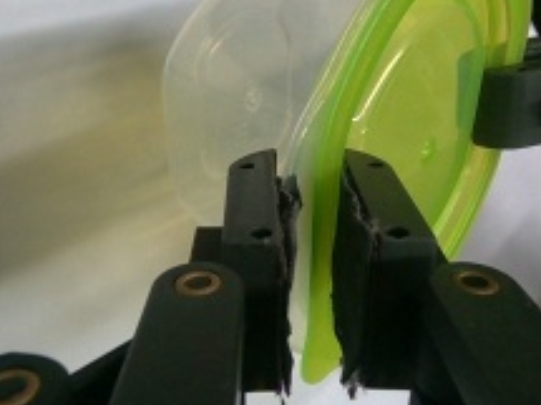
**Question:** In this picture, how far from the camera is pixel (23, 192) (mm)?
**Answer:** about 163 millimeters

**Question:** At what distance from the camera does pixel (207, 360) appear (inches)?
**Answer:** about 2.3 inches

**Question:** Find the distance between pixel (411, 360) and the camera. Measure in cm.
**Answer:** about 8.2 centimeters

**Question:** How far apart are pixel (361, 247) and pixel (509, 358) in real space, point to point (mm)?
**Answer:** about 29 millimeters

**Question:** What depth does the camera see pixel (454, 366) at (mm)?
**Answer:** about 63 millimeters

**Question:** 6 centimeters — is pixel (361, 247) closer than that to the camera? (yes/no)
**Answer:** no

